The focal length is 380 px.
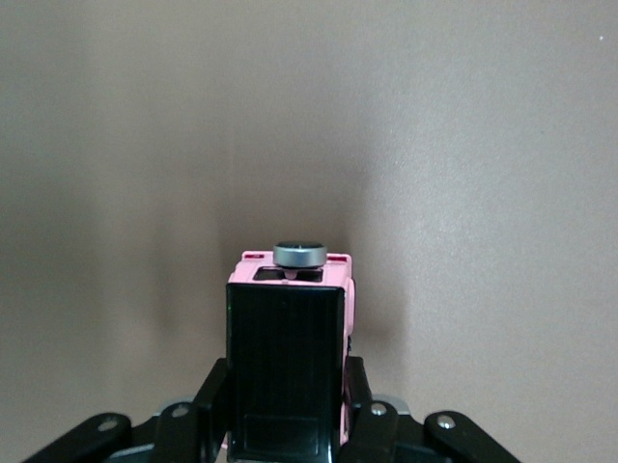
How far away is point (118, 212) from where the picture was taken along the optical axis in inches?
7.29

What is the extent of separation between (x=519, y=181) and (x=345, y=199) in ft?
0.255

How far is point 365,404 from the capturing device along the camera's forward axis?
11.9 centimetres

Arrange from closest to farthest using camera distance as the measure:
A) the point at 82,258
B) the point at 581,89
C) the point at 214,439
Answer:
1. the point at 214,439
2. the point at 581,89
3. the point at 82,258

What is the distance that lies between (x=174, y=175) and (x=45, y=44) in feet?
0.291

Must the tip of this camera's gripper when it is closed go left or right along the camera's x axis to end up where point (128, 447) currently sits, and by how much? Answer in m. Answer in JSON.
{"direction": "left", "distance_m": 0.042}

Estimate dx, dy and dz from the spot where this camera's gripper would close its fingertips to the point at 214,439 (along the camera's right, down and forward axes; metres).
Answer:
(-0.023, 0.008, -0.036)

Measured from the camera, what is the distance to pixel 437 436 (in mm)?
101

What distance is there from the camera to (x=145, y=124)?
0.179 meters

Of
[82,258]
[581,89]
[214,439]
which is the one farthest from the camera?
[82,258]

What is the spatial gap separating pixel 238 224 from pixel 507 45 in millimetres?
144

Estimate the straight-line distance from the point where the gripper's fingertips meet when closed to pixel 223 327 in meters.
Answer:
0.043

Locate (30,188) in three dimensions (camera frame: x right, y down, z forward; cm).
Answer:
(-14.3, -2.4, 18.8)

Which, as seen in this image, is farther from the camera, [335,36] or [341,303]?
[335,36]

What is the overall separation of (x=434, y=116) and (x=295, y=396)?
13.1 cm

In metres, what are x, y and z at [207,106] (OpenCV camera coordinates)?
(-0.049, -0.061, 0.176)

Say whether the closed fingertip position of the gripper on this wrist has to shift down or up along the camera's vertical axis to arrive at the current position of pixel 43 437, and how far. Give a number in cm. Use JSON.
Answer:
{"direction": "down", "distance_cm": 4.8}

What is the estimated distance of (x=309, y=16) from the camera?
0.167 meters

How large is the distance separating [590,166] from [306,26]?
0.459 feet

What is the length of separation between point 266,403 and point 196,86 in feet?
0.468

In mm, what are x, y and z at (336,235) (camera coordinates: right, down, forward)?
(12, 0, 176)

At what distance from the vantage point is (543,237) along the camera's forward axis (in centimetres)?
16.7

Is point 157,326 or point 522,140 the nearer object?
point 522,140

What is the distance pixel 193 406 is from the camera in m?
0.119

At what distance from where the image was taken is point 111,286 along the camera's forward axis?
0.623ft

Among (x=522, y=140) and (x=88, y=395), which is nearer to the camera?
(x=522, y=140)

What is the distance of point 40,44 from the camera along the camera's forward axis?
180mm
